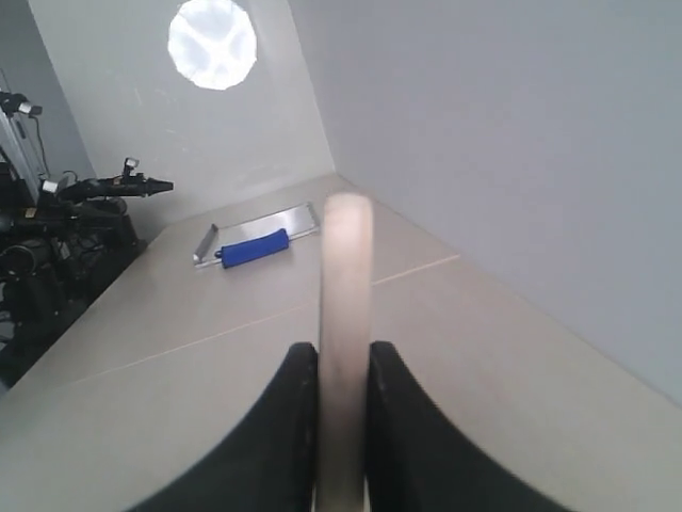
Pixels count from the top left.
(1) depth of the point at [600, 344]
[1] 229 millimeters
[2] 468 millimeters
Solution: [2] 468 millimeters
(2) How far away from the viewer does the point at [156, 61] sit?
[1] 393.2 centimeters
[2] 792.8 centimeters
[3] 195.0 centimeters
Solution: [3] 195.0 centimeters
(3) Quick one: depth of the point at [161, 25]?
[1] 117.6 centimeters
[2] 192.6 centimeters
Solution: [2] 192.6 centimeters
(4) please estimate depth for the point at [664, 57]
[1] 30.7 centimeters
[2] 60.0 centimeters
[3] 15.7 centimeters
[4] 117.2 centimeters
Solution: [1] 30.7 centimeters
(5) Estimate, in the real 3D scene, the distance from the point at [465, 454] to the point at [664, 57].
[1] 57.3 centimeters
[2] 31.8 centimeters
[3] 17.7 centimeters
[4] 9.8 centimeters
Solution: [2] 31.8 centimeters
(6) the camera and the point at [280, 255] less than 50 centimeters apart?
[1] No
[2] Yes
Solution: [1] No
